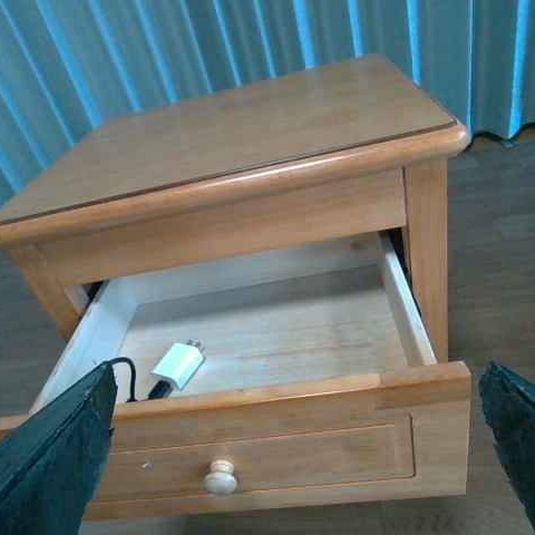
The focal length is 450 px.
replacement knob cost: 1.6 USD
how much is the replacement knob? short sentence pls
The replacement knob costs 1.6 USD.
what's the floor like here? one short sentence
It's a dark greyish-brown floor that looks like wood.
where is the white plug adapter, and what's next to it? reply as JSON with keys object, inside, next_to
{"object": "white plug adapter", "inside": "open drawer", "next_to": "black cable"}
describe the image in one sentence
A small wooden table with its drawer pulled open, showing a white plug adapter and a bit of black cable inside, with dark gripper fingers at the lower edges.
From the tips of the fingers, how far forward along the approach axis is the charger at (180, 363)? Reply in plain English.
Looks like 28.7 cm.
Compute the distance along the gripper's forward axis from the finger tips to the drawer at (263, 440). Reply in plain English.
Looks like 13.9 cm.
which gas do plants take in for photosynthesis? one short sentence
Plants take in carbon dioxide for photosynthesis.
